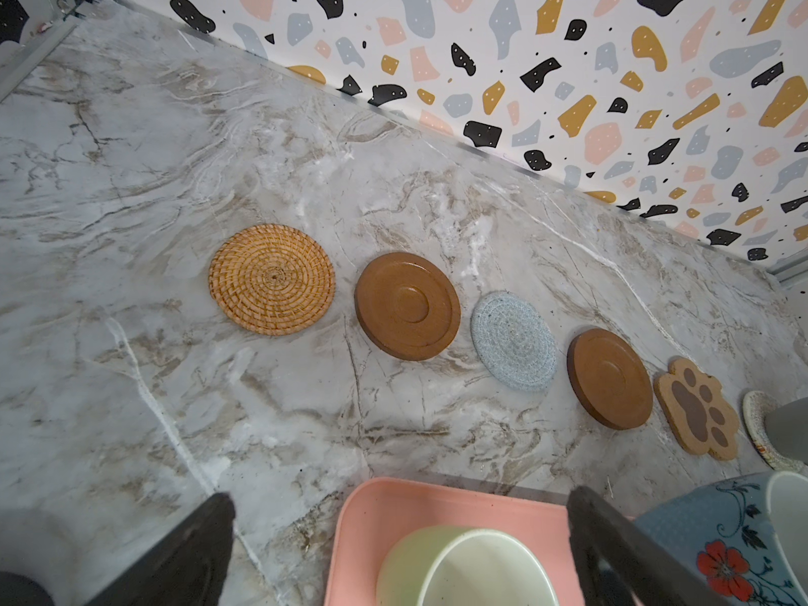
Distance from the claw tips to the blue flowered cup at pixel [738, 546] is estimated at 0.209 meters.
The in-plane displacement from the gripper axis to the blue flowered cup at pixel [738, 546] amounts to 0.181 meters right and 0.092 meters down.
